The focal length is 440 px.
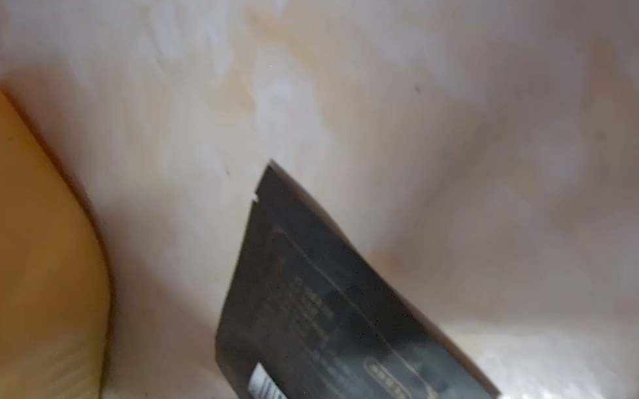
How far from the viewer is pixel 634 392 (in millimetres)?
69

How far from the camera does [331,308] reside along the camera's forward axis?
0.384 ft

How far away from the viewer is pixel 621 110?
65 mm

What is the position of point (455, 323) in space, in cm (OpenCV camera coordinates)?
(3.1, 2.6, 9.3)

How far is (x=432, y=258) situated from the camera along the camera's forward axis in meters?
0.09

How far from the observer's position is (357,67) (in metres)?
0.10

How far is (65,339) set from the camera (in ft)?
0.69

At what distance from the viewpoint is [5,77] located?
0.819ft

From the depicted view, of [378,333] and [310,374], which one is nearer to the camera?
[378,333]

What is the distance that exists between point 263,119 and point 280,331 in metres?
0.06

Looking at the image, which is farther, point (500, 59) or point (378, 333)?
point (378, 333)

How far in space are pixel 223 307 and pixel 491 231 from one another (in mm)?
104

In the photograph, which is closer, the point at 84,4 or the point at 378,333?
the point at 378,333

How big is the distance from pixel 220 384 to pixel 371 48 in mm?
139

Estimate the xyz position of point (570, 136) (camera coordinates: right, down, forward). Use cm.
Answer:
(4.3, -1.0, 7.1)

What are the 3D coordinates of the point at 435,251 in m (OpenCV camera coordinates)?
(0.026, 0.011, 0.092)

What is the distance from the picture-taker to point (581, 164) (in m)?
0.07

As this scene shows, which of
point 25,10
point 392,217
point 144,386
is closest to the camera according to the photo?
point 392,217

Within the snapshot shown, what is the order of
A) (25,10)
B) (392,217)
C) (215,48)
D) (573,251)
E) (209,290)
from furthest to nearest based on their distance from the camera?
1. (25,10)
2. (209,290)
3. (215,48)
4. (392,217)
5. (573,251)

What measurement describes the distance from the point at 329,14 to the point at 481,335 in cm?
7.3

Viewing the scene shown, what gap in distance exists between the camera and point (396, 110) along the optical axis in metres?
0.09

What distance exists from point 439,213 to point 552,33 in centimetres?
3.7

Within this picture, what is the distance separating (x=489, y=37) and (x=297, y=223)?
0.209 ft
